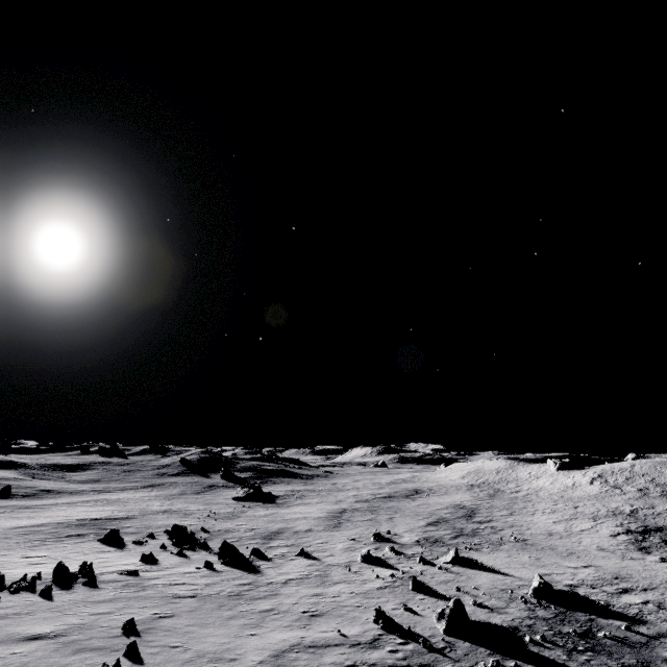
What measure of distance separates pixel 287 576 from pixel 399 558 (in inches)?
389

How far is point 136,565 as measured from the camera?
23.1 m

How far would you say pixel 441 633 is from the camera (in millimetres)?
14852

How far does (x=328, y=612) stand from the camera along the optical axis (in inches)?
634

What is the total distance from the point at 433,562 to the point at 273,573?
12.1 m

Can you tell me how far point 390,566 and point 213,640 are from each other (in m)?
15.4

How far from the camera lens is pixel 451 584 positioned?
21.0 meters

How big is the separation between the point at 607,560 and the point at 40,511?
65074 mm

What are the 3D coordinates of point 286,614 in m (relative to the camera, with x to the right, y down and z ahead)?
(-2.21, 13.06, 15.51)

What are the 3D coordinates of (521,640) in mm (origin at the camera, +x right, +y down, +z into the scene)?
(8166, 13323, 14477)

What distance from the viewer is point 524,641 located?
1440 centimetres

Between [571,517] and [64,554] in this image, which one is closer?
[64,554]

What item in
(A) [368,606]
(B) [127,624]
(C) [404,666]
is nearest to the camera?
(C) [404,666]

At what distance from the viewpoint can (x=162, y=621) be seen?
13.7 meters

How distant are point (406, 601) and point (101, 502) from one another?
56.7m

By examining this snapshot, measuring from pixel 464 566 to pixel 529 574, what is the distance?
4.25 m

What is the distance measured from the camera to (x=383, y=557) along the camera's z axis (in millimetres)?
26906

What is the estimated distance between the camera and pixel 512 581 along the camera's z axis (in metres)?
21.7

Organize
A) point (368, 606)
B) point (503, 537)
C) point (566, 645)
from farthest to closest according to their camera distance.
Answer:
point (503, 537) → point (368, 606) → point (566, 645)

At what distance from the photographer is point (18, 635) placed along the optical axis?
1158cm

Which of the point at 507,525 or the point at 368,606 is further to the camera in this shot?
the point at 507,525

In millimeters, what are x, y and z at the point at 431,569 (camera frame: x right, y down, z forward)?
(7014, 16811, 23750)
